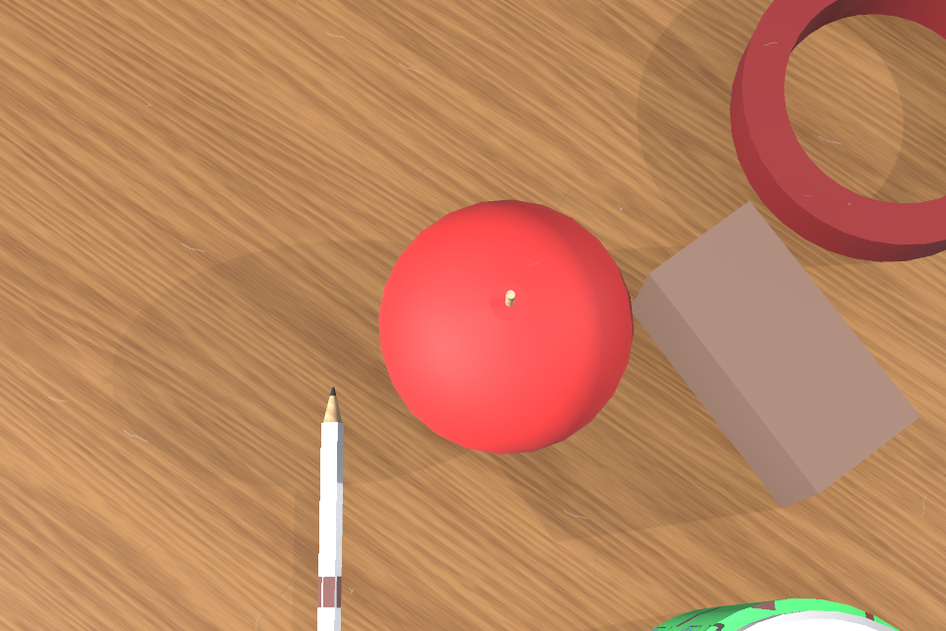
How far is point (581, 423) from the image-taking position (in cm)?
47.5

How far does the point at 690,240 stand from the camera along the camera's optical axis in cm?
53.1

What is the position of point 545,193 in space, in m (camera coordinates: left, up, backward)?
(-0.025, 0.042, -0.534)

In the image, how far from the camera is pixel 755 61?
1.703 feet

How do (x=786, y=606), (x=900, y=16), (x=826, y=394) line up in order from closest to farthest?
(x=786, y=606)
(x=826, y=394)
(x=900, y=16)

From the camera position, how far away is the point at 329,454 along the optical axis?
1.668ft

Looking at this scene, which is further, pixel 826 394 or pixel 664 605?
pixel 664 605

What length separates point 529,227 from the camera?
463 millimetres

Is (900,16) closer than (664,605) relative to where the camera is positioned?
No

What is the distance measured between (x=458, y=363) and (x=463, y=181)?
0.332 ft

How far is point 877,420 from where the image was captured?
465 mm

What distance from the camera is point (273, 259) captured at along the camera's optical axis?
0.529m

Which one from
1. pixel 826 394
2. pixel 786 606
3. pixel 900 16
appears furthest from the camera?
pixel 900 16

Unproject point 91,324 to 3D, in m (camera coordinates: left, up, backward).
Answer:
(0.129, -0.003, -0.524)

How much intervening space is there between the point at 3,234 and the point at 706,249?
0.780 feet

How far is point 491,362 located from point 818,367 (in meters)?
0.100

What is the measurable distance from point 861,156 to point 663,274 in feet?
0.356

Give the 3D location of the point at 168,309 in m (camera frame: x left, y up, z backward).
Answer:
(0.103, 0.002, -0.525)

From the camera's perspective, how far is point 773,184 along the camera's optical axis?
0.515 m

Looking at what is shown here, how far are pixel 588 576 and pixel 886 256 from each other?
0.147 metres

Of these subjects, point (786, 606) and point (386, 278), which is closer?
point (786, 606)

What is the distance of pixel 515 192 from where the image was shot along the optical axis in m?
0.534

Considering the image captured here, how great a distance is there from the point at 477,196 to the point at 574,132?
0.041m
